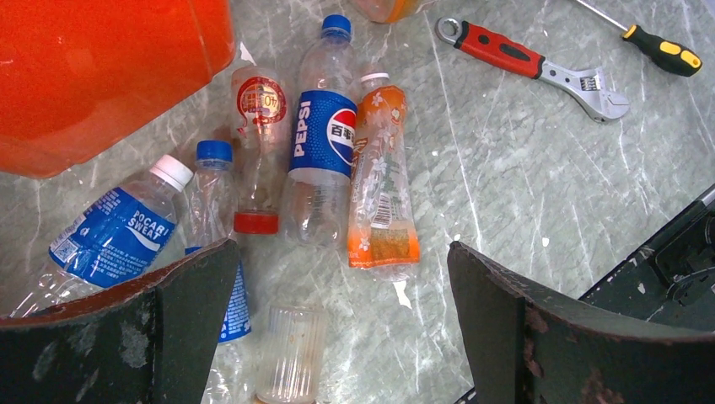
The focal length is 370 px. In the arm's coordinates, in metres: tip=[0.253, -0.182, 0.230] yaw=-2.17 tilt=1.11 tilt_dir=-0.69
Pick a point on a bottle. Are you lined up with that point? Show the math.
Bottle: at (314, 204)
Spot straight below the gripper: (309, 268)
Error right in the image ~ -0.001 m
Error up in the image ~ 0.053 m
Image right, in the arm's axes = (cos(yaw), sin(yaw)) = (cos(-2.17), sin(-2.17)) = (-0.564, -0.826)
Image up, in the arm's axes = (-sin(yaw), cos(yaw)) = (0.826, -0.564)
Move = error right * image right + error up * image up = -0.001 * (-0.564, -0.826) + 0.053 * (0.826, -0.564) = (0.044, -0.029) m
Target = tip + move = (0.253, -0.182) + (0.044, -0.029) = (0.297, -0.211) m
Length of the move = sqrt(0.044**2 + (-0.029)**2) = 0.053 m
Lined up (within 0.02 m)? 0.053 >= 0.02, so no
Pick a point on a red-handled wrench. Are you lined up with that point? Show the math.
Red-handled wrench: at (480, 42)
Spot straight below the gripper: (309, 268)
Error right in the image ~ 0.184 m
Error up in the image ~ 0.260 m
Image right, in the arm's axes = (cos(yaw), sin(yaw)) = (cos(-2.17), sin(-2.17)) = (-0.564, -0.826)
Image up, in the arm's axes = (-sin(yaw), cos(yaw)) = (0.826, -0.564)
Move = error right * image right + error up * image up = 0.184 * (-0.564, -0.826) + 0.260 * (0.826, -0.564) = (0.111, -0.299) m
Target = tip + move = (0.253, -0.182) + (0.111, -0.299) = (0.364, -0.481) m
Length of the move = sqrt(0.111**2 + (-0.299)**2) = 0.319 m
Lined up (within 0.02 m)? 0.319 >= 0.02, so no
